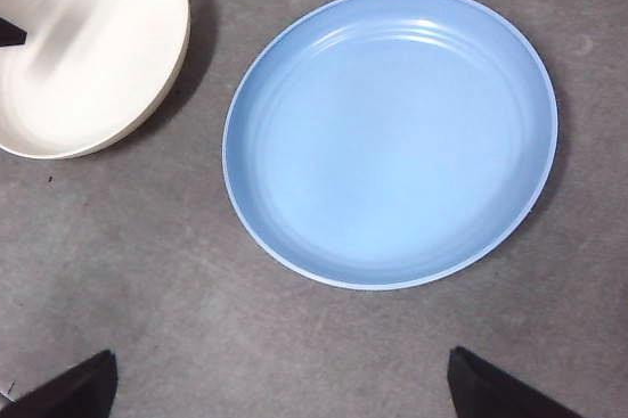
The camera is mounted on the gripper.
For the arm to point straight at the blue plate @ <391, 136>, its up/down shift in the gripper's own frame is 15 mm up.
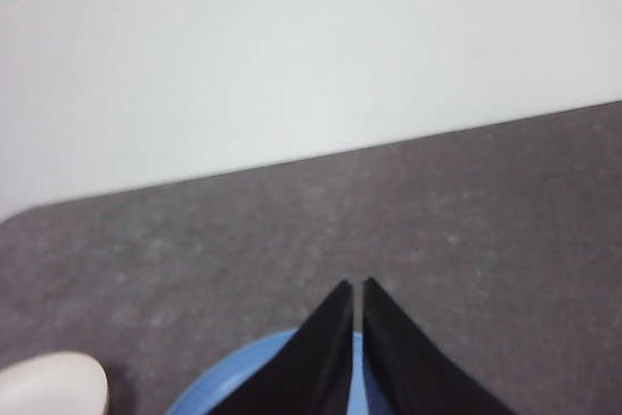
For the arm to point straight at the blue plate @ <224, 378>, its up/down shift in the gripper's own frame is 240 mm down.
